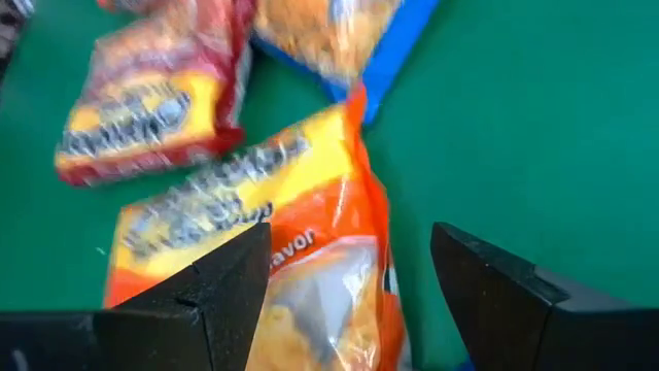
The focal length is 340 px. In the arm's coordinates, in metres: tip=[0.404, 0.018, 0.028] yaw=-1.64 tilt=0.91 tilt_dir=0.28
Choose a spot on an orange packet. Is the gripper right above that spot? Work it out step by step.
Orange packet: at (340, 207)
Where the gripper would land: (359, 243)
Offset right in the image ~ -0.003 m
Offset up in the image ~ 0.010 m
Image right, in the arm's axes = (cos(yaw), sin(yaw)) = (cos(-1.64), sin(-1.64)) = (-0.069, -0.998)
Image up, in the arm's axes = (-sin(yaw), cos(yaw)) = (0.998, -0.069)
Move = offset right * image right + offset up * image up = -0.003 * (-0.069, -0.998) + 0.010 * (0.998, -0.069) = (0.010, 0.002) m
Target = tip + move = (0.404, 0.018) + (0.010, 0.002) = (0.414, 0.020) m
Length of the move = sqrt(0.010**2 + 0.002**2) = 0.010 m
Lined up (within 0.02 m)? 0.010 < 0.02, so yes
